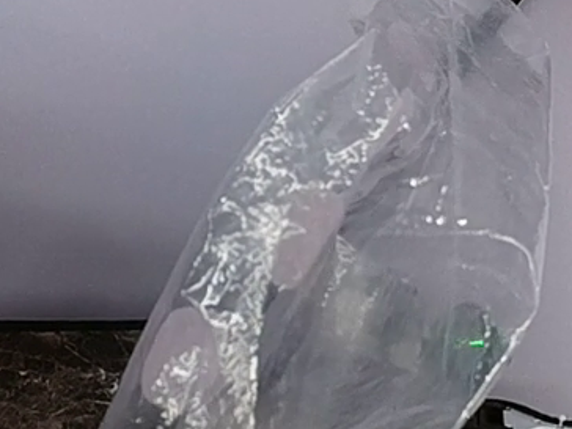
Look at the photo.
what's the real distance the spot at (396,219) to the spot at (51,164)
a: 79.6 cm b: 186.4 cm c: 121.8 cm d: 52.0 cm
d: 52.0 cm

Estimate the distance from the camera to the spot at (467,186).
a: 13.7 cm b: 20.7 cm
a: 13.7 cm

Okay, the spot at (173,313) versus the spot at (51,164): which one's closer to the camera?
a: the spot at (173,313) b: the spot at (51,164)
a: the spot at (173,313)

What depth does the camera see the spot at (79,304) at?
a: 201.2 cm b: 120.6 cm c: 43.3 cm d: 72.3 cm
d: 72.3 cm

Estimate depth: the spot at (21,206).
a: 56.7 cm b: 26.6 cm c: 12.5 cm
a: 56.7 cm

